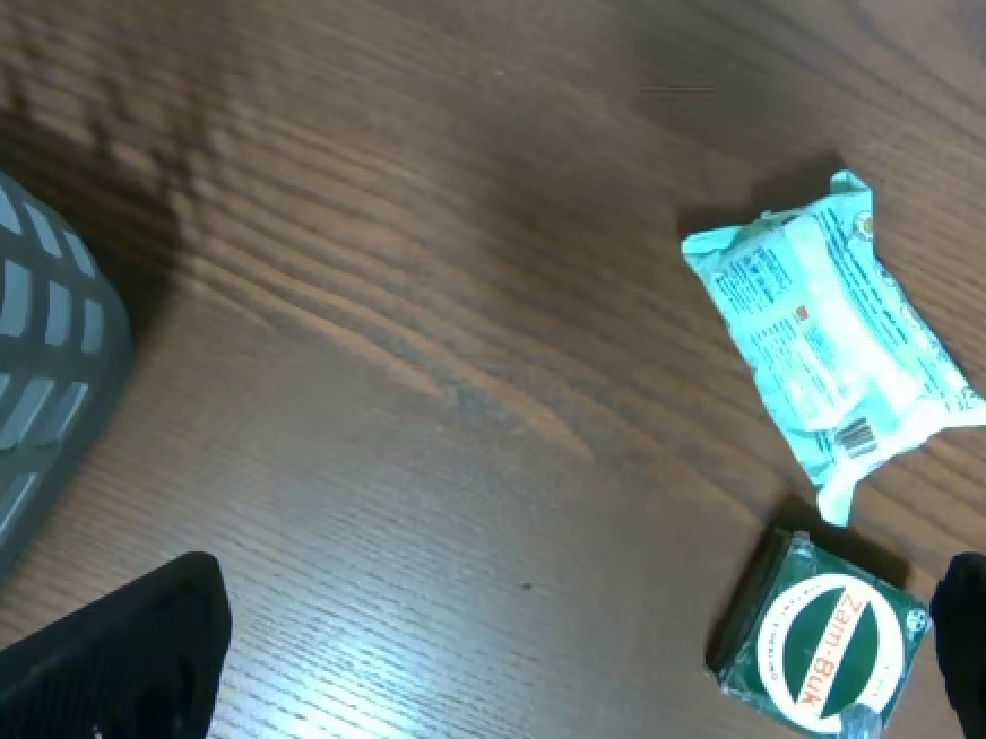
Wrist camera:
fingertips—the pale green wipes packet at 865,389 distance? A rough figure will do.
~207 millimetres
Is the gripper currently to the right of the dark green Zam-Buk tin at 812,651, so that it must move left?
No
How far are the fingers' ends from the printed barcode? A rough figure will do.
~206 millimetres
What's the remaining forward stroke to the dark green Zam-Buk tin? A rough figure will do.
~119 millimetres
